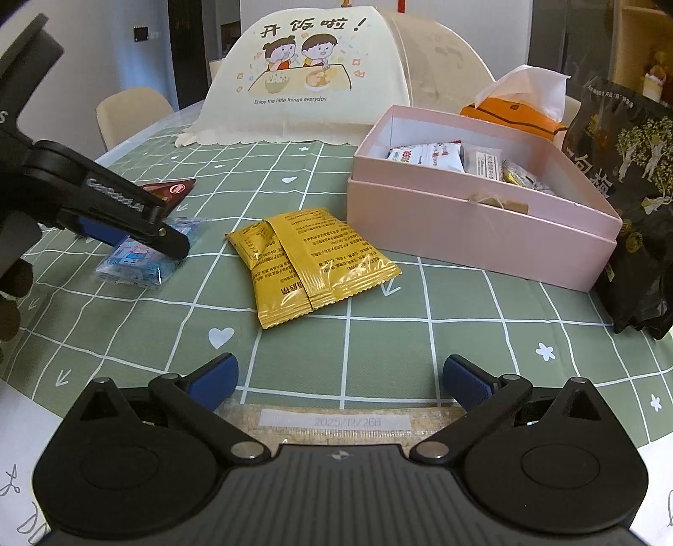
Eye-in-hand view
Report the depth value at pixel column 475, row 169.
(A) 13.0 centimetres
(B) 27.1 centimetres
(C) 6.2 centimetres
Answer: B
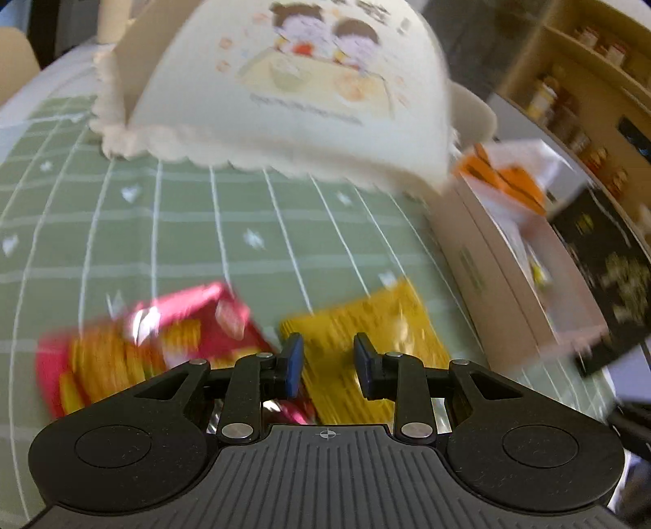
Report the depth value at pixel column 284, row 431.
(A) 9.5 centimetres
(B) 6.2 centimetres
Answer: B
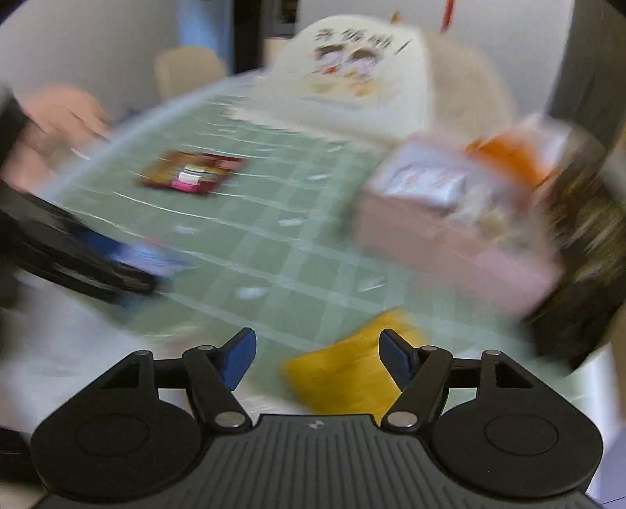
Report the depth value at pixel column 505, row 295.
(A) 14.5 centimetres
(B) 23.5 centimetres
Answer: B
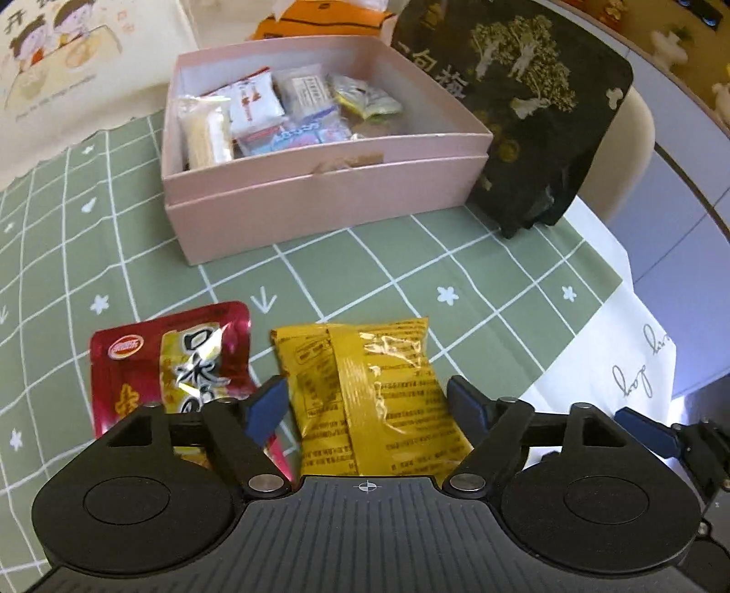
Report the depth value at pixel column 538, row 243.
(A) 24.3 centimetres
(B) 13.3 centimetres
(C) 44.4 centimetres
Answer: A
